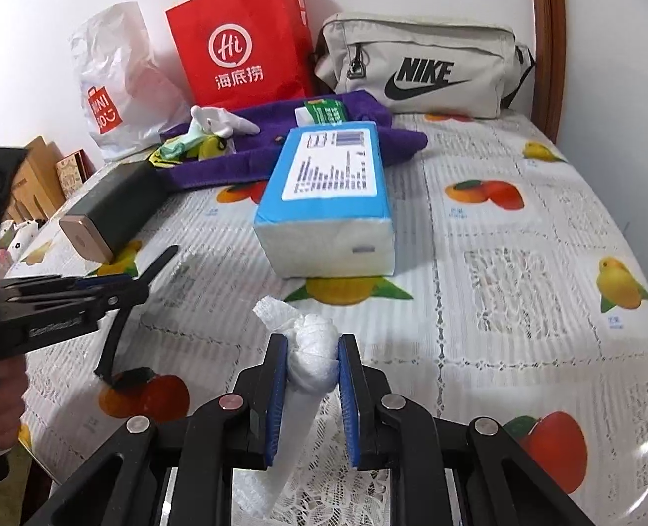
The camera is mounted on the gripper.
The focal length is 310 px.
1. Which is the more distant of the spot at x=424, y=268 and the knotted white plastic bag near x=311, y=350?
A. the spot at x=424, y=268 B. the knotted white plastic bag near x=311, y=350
A
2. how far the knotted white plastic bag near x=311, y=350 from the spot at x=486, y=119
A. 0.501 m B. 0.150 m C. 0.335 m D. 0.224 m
A
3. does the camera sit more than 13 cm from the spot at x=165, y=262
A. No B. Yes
B
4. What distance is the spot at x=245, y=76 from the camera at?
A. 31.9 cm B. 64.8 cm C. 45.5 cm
C
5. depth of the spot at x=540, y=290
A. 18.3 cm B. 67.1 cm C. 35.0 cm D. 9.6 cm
A
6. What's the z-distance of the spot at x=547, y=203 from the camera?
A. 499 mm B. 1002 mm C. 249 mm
C
